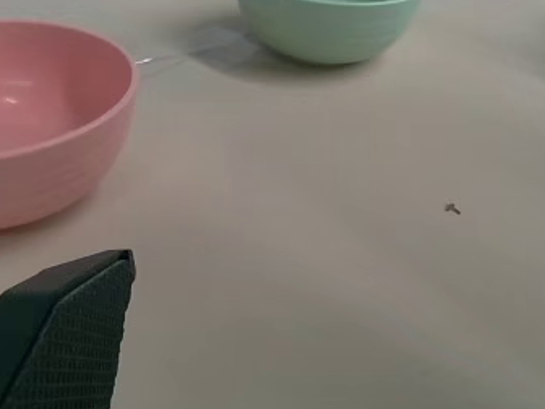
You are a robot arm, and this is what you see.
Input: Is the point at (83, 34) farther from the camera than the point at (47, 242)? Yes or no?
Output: yes
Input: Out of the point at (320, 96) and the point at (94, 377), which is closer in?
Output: the point at (94, 377)
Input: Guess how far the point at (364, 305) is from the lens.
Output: 25.1 centimeters
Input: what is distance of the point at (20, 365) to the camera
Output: 6.5 centimeters
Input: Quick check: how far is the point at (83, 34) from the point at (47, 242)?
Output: 10.8 centimeters
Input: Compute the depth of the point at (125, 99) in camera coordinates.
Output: 26.3 centimeters
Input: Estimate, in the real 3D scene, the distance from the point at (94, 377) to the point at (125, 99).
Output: 19.3 centimeters
